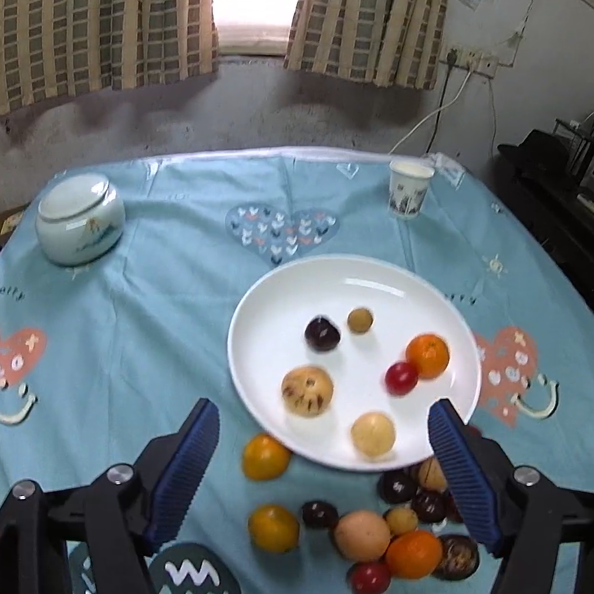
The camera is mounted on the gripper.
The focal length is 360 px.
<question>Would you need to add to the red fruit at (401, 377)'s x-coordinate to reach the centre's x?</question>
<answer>No.</answer>
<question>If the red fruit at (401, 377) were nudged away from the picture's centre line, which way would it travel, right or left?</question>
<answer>Right.</answer>
